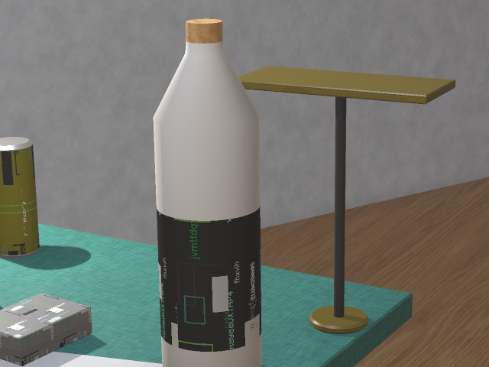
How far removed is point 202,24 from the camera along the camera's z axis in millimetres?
901

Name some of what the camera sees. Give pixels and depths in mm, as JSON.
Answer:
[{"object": "box", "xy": [40, 327], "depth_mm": 1032}]

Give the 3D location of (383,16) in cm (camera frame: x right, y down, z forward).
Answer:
(50.8, -61.2, 413.1)

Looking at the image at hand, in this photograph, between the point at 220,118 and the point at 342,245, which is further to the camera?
the point at 342,245

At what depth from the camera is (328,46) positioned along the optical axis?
4.01 meters

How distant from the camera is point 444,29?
4.32 metres

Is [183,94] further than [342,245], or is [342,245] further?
[342,245]

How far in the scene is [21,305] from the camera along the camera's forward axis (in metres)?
1.09

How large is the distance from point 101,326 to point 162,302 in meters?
0.17

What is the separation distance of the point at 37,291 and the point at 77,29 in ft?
7.65

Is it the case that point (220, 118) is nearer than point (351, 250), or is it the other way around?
point (220, 118)

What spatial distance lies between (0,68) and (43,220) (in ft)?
1.65

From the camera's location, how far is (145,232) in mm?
3740

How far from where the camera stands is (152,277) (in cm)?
123.8

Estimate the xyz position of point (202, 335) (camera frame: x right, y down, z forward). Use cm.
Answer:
(-3.5, 12.7, 94.2)

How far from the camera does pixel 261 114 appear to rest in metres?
3.91

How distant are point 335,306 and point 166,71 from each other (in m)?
2.62

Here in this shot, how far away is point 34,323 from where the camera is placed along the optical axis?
104.3cm
